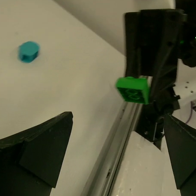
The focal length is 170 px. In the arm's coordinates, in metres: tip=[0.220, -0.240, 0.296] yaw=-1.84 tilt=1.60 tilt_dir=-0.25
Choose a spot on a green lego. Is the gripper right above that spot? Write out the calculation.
Green lego: at (133, 89)
Spot straight below the gripper: (42, 186)
Error right in the picture: about 0.017 m
Error up in the picture: about 0.041 m
Picture right, in the arm's axes = (cos(yaw), sin(yaw)) = (cos(-1.84), sin(-1.84)) = (-0.266, -0.964)
Picture up, in the arm's axes = (-sin(yaw), cos(yaw)) = (0.964, -0.266)
Move = error right * picture right + error up * picture up = 0.017 * (-0.266, -0.964) + 0.041 * (0.964, -0.266) = (0.035, -0.027) m
New position = tip + move = (0.220, -0.240) + (0.035, -0.027) = (0.255, -0.267) m
Distance to move = sqrt(0.035^2 + (-0.027)^2) = 0.044 m
Lined up (within 0.02 m)? 0.044 >= 0.02, so no
